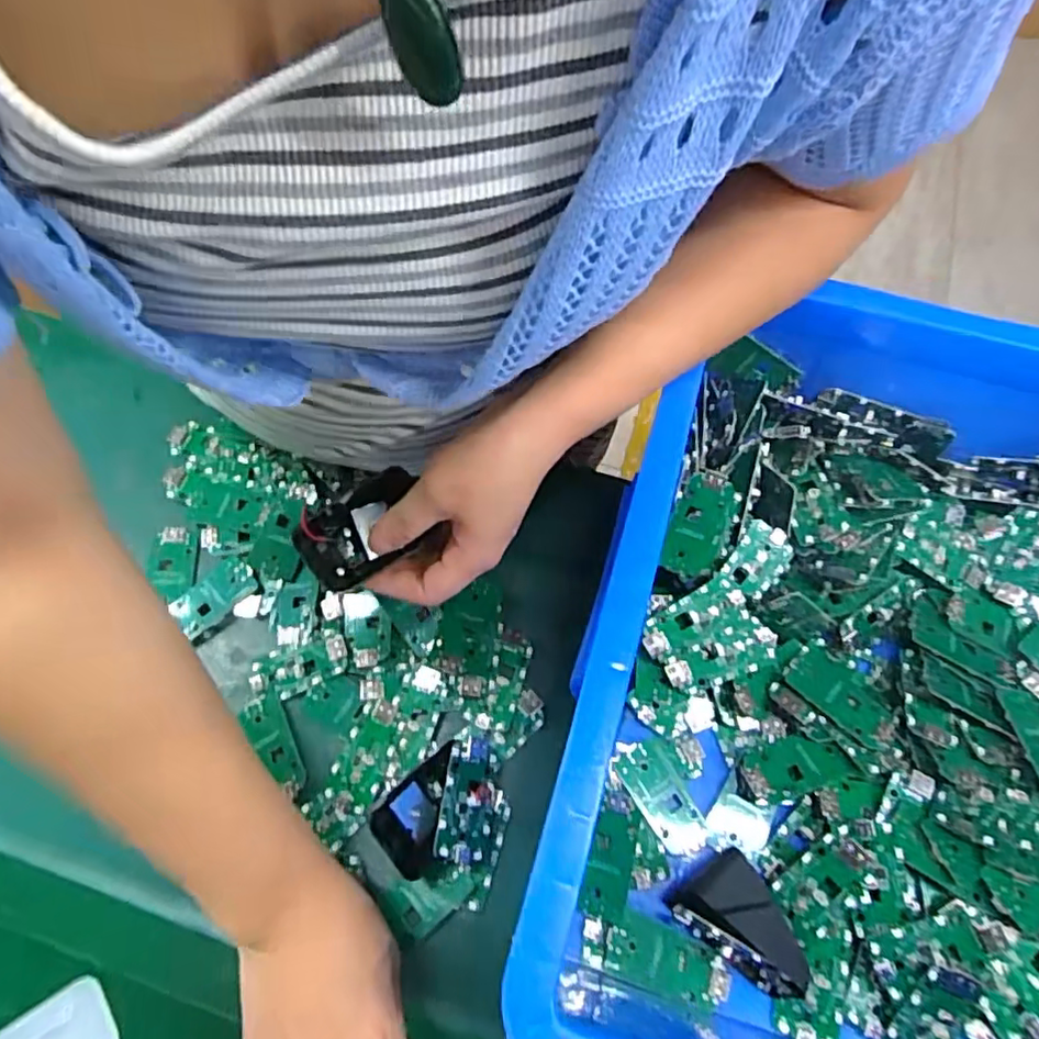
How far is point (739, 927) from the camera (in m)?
0.324
